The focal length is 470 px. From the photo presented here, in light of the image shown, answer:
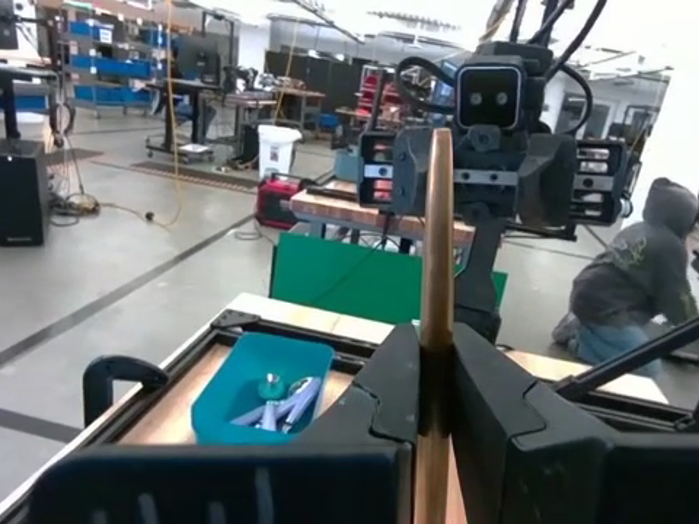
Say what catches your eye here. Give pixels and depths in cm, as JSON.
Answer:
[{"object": "blue bin", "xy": [268, 393], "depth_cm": 62.4}]

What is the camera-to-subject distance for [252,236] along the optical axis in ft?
12.678

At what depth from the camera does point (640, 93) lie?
448.5 centimetres

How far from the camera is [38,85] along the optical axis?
13.509ft

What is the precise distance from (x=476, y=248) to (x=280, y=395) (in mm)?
328

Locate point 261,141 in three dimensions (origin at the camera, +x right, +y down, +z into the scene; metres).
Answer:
(-0.931, -1.284, 5.139)

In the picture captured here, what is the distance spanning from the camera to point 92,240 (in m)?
3.347

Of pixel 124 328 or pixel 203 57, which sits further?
pixel 203 57

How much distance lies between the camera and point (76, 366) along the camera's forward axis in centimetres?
207.2

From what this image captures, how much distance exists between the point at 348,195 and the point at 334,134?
3710mm

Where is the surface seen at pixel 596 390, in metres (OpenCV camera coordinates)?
(0.378, 0.197, 0.689)

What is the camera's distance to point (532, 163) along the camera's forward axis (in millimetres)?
270

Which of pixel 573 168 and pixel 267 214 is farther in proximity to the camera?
pixel 267 214

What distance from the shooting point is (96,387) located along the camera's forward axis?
59.7cm

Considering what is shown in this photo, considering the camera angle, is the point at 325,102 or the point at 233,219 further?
the point at 325,102

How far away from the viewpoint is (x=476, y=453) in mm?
69

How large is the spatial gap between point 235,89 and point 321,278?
4391mm

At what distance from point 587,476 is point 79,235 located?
3887mm
